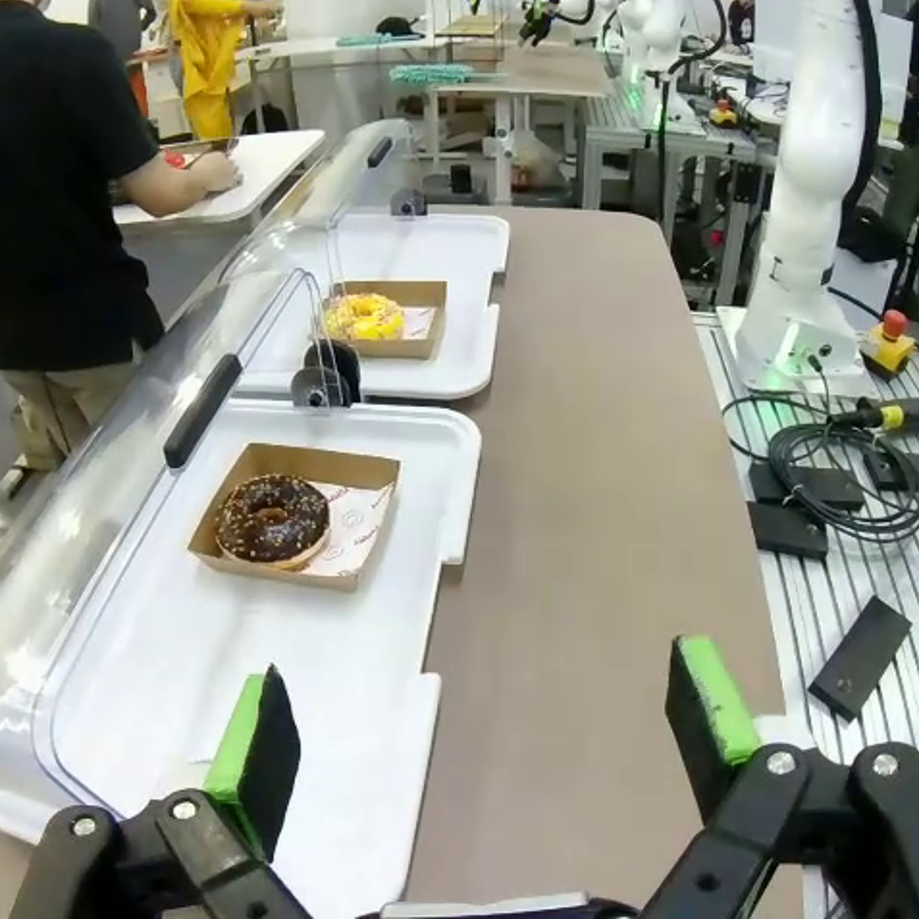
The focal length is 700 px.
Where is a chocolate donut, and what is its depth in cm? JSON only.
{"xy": [272, 519], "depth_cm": 54.9}
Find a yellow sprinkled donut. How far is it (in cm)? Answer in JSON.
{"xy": [363, 316], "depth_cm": 78.2}
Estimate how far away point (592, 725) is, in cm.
43.4
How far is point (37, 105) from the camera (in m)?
0.748
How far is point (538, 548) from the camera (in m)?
0.551
